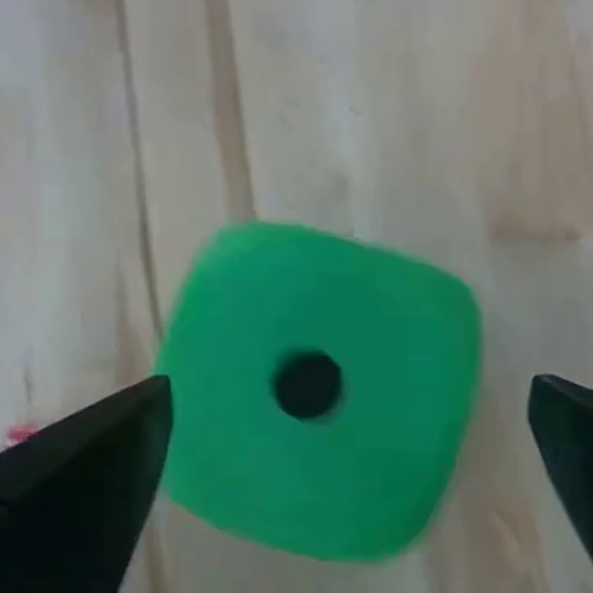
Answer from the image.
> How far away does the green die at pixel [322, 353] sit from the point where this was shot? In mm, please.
around 126 millimetres
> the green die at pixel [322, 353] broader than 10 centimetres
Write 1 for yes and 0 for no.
0
